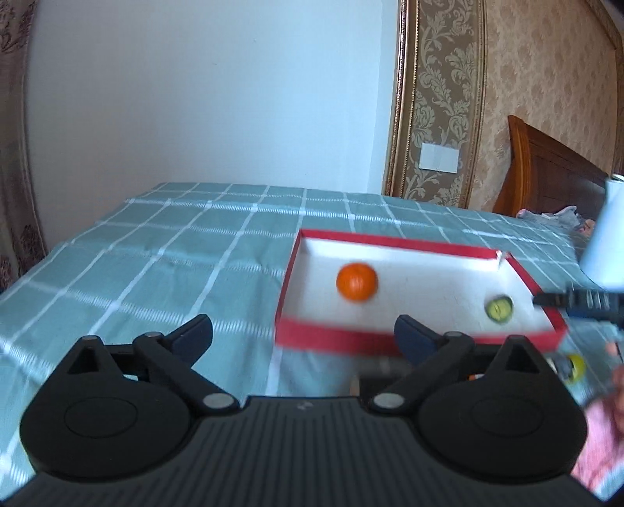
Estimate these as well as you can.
Prompt: Which one's further back, the spot at <303, 209> or the red-rimmed white tray at pixel <335, 339>?
Response: The spot at <303, 209>.

Prompt: I'd like the distance from the camera to the orange at pixel <356, 281>.
Response: 28.2 centimeters.

Prompt: Need depth of the spot at <103, 309> from the camera.
Response: 24.6 centimeters.

